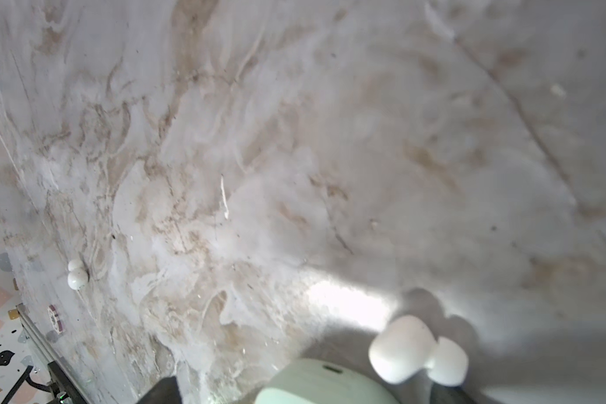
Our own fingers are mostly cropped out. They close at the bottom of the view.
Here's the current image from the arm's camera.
left or right from the gripper to the white earbud at x=406, y=349: Right
